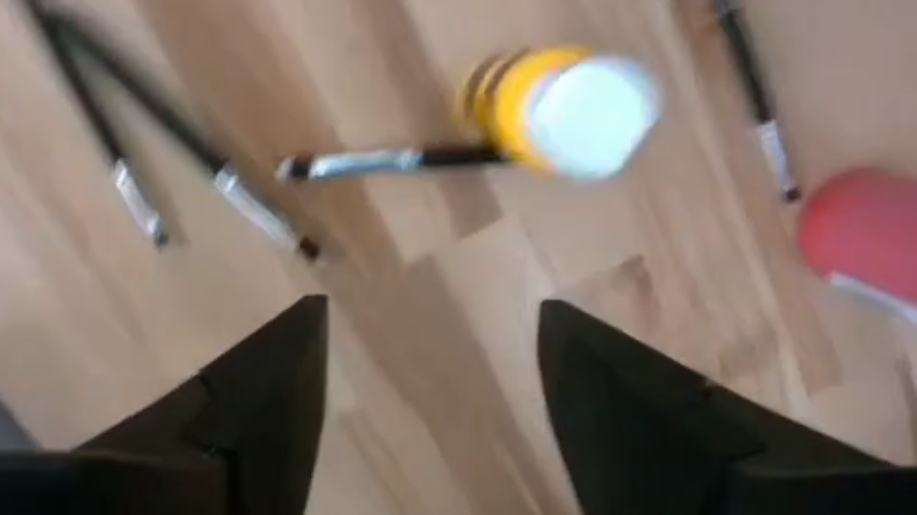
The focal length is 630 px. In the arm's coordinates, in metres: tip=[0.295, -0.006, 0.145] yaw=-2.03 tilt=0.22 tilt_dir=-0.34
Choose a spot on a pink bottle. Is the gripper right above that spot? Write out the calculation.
Pink bottle: pixel (900, 241)
Going straight down, the gripper lands at: (417, 230)
Gap right in the image: about 0.164 m
Gap up in the image: about 0.001 m
Image right, in the arm's axes = (cos(yaw), sin(yaw)) = (cos(-2.03), sin(-2.03)) = (-0.443, -0.896)
Image up, in the arm's axes = (-sin(yaw), cos(yaw)) = (0.896, -0.443)
Move = gap right * image right + gap up * image up = 0.164 * (-0.443, -0.896) + 0.001 * (0.896, -0.443) = (-0.072, -0.147) m
New position = tip + move = (0.295, -0.006) + (-0.072, -0.147) = (0.223, -0.153) m
Length of the move = sqrt((-0.072)^2 + (-0.147)^2) = 0.164 m
Lined up (within 0.02 m)? 0.164 >= 0.02, so no
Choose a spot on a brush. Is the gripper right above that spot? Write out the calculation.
Brush: pixel (387, 164)
Going straight down, the gripper lands at: (417, 230)
Gap right in the image: about -0.012 m
Gap up in the image: about 0.026 m
Image right, in the arm's axes = (cos(yaw), sin(yaw)) = (cos(-2.03), sin(-2.03)) = (-0.443, -0.896)
Image up, in the arm's axes = (-sin(yaw), cos(yaw)) = (0.896, -0.443)
Move = gap right * image right + gap up * image up = -0.012 * (-0.443, -0.896) + 0.026 * (0.896, -0.443) = (0.029, -0.001) m
New position = tip + move = (0.295, -0.006) + (0.029, -0.001) = (0.324, -0.007) m
Length of the move = sqrt(0.029^2 + (-0.001)^2) = 0.029 m
Lined up (within 0.02 m)? 0.029 >= 0.02, so no
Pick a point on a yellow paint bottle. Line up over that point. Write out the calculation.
Yellow paint bottle: pixel (554, 106)
Going straight down, the gripper lands at: (417, 230)
Gap right in the image: about 0.029 m
Gap up in the image: about 0.042 m
Image right, in the arm's axes = (cos(yaw), sin(yaw)) = (cos(-2.03), sin(-2.03)) = (-0.443, -0.896)
Image up, in the arm's axes = (-sin(yaw), cos(yaw)) = (0.896, -0.443)
Move = gap right * image right + gap up * image up = 0.029 * (-0.443, -0.896) + 0.042 * (0.896, -0.443) = (0.025, -0.045) m
New position = tip + move = (0.295, -0.006) + (0.025, -0.045) = (0.320, -0.051) m
Length of the move = sqrt(0.025^2 + (-0.045)^2) = 0.051 m
Already lined up (within 0.02 m)? 0.051 >= 0.02, so no
